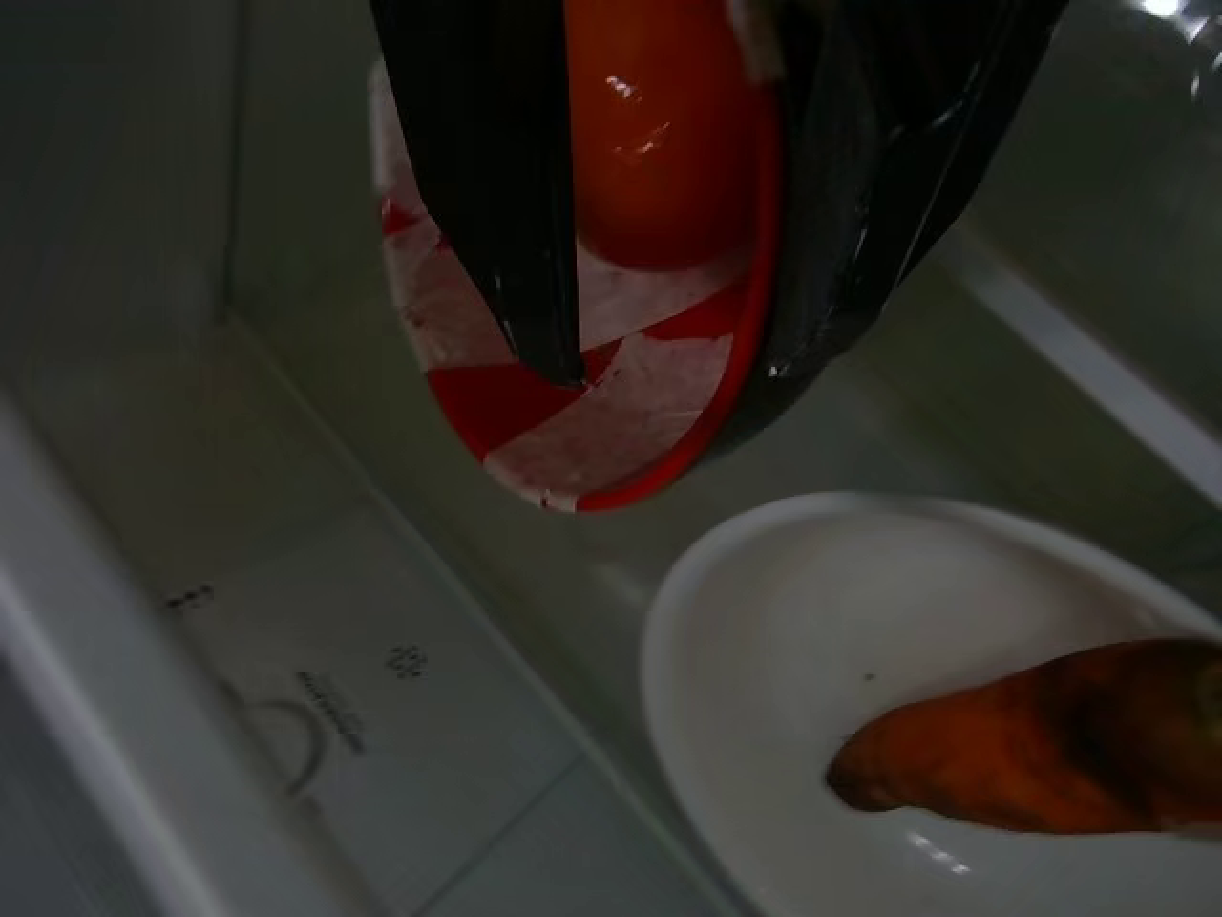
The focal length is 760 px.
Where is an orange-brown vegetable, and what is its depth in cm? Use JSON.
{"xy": [1096, 740], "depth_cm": 13.1}
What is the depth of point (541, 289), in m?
0.081
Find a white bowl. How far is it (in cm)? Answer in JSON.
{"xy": [829, 610], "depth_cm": 19.9}
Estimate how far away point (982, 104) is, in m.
0.062
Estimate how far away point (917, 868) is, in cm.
21.4
